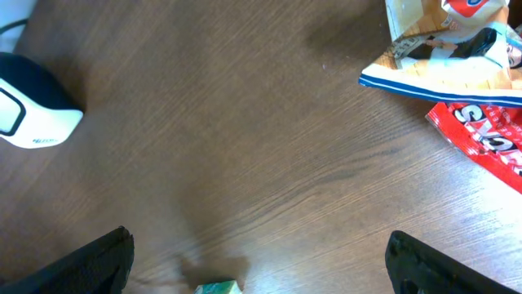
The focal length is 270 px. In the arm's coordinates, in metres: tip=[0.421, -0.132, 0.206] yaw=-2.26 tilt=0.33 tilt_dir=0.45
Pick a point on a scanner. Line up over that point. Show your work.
Scanner: pixel (29, 106)
Going straight down, the gripper lands at: (317, 125)
Gap right in the image: about -0.349 m
Gap up in the image: about 0.010 m
Image right, in the arm's axes = (cos(yaw), sin(yaw)) = (cos(-2.26), sin(-2.26)) = (-0.636, -0.772)
Image up, in the arm's axes = (-sin(yaw), cos(yaw)) = (0.772, -0.636)
Move = gap right * image right + gap up * image up = -0.349 * (-0.636, -0.772) + 0.010 * (0.772, -0.636) = (0.230, 0.263) m
New position = tip + move = (0.421, -0.132) + (0.230, 0.263) = (0.651, 0.131) m
Distance to move = sqrt(0.230^2 + 0.263^2) = 0.349 m
Lined up before moving (within 0.02 m)? 0.349 >= 0.02, so no
